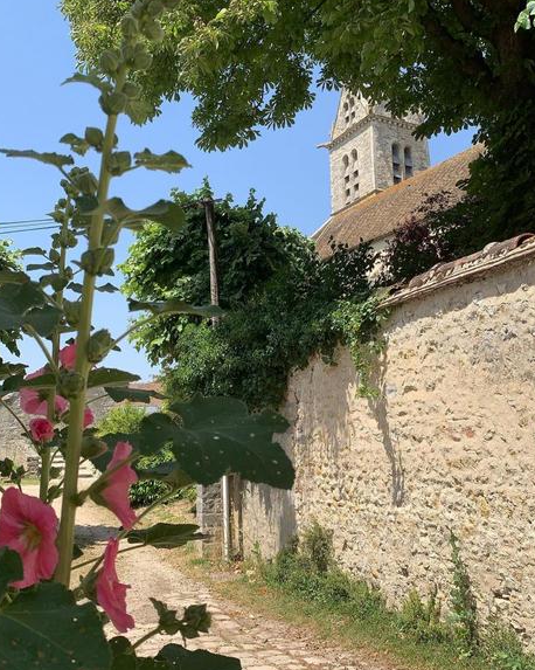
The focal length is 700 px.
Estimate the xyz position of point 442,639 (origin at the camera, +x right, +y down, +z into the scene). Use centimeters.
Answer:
(136, 237, 551)

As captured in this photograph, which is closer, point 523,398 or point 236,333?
point 523,398

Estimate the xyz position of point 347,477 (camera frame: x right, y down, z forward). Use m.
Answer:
(0.83, 1.48, 7.30)

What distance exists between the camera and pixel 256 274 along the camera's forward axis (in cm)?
1265

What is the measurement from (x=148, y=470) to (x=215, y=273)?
10535 mm

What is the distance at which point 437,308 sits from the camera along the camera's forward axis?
5893 millimetres

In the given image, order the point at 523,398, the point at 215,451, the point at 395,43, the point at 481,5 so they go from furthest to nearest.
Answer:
the point at 481,5 → the point at 395,43 → the point at 523,398 → the point at 215,451

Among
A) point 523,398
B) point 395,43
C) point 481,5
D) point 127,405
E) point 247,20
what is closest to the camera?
point 523,398

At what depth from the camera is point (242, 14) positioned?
7.13 meters

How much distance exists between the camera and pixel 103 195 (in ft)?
3.44

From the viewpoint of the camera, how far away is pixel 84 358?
1.02 m

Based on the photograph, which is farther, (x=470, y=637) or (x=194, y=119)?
(x=194, y=119)

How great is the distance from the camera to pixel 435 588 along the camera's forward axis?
5.80 meters

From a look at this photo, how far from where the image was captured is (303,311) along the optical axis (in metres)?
7.99

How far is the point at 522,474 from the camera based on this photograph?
491 centimetres

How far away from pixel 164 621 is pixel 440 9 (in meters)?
9.63

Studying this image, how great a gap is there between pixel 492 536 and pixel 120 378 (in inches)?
184

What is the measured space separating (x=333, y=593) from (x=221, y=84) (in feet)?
21.9

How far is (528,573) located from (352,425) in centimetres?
265

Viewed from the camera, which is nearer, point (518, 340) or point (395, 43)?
point (518, 340)

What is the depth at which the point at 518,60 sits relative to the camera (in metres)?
7.90

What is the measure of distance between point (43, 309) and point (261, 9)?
6.86 metres

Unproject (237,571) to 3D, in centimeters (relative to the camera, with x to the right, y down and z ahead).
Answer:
(-40, 320, 957)
